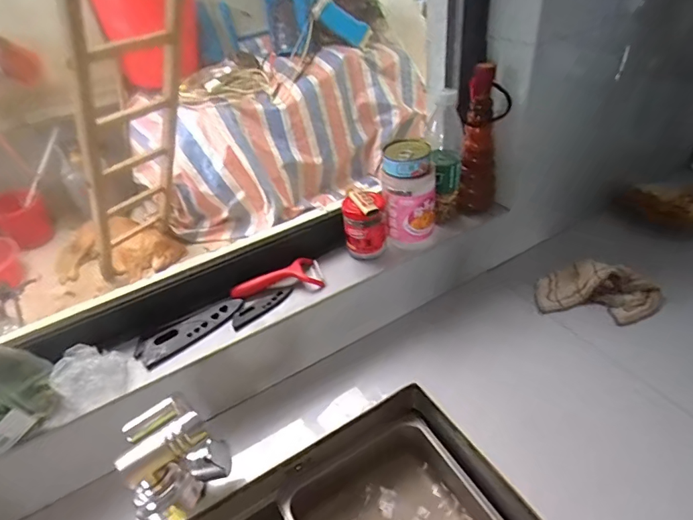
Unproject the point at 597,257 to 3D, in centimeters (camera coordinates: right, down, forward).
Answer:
(51.2, -0.5, 90.3)

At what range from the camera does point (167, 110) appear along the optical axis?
183.5 centimetres

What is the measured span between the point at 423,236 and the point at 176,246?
229.9cm

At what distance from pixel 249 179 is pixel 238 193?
0.113 meters

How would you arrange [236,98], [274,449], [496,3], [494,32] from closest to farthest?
[496,3], [494,32], [274,449], [236,98]

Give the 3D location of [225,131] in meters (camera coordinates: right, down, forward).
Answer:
(-0.703, -0.750, 2.571)

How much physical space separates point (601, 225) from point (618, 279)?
15.5 centimetres

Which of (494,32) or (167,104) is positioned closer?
(494,32)

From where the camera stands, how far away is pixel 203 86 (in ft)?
8.231

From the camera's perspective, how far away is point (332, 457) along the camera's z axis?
2.101ft

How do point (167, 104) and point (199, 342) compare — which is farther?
point (167, 104)

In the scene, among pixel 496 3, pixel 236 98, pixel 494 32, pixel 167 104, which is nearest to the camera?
pixel 496 3

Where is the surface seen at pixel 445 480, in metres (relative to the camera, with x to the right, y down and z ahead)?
(0.149, 0.333, 0.668)

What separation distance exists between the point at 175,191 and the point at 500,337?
241.9 cm

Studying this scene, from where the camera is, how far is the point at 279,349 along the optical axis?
71.1 centimetres

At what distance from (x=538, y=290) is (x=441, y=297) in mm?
187

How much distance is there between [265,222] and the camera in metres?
2.930

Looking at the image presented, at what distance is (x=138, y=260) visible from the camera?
2681mm

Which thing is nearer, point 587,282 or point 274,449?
point 587,282

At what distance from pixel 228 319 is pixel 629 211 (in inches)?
32.09

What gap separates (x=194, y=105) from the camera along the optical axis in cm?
246.3

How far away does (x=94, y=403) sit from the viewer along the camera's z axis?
55.5 cm

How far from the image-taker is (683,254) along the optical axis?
91.8 cm
